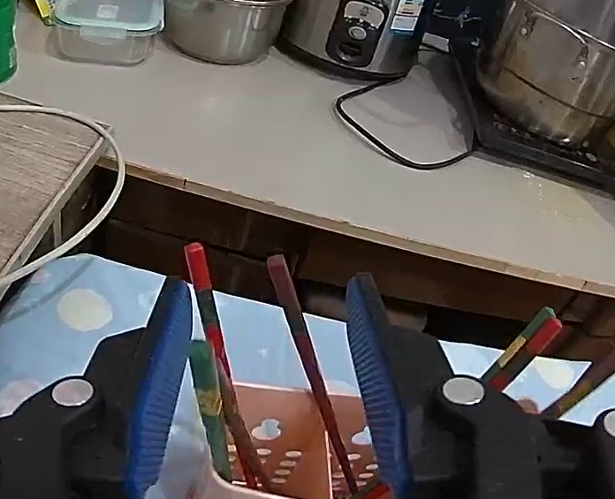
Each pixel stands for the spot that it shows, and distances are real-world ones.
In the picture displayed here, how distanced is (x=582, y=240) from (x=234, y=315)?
1.532 ft

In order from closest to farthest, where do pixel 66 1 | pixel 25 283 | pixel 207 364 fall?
pixel 207 364, pixel 25 283, pixel 66 1

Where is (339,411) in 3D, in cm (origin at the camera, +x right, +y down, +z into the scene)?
(1.8, 8.8, 28.5)

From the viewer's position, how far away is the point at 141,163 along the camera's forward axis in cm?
53.4

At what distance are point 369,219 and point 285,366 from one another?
7.61 inches

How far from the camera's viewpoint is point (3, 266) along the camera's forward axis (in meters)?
0.362

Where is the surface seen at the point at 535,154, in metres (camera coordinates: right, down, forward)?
(0.331, -0.124, 0.728)

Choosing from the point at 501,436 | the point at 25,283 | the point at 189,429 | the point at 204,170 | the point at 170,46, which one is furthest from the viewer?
the point at 170,46

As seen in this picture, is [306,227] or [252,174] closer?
[252,174]

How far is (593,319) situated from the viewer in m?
0.820

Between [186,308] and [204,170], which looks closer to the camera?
[186,308]

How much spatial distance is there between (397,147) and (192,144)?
27.0cm

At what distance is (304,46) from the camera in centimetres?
76.3

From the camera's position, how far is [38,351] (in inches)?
15.35

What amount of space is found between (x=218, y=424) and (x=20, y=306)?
0.308 meters

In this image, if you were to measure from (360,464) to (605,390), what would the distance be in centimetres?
34.4

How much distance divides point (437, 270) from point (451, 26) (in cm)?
54.9

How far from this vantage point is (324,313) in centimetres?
79.3

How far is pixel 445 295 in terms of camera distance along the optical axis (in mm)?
767

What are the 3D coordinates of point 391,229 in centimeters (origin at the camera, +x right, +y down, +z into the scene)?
(8.9, -2.0, 57.0)

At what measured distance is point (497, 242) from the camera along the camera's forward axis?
60.4 centimetres

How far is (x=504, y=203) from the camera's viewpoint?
2.185ft

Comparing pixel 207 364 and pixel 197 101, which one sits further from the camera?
pixel 197 101
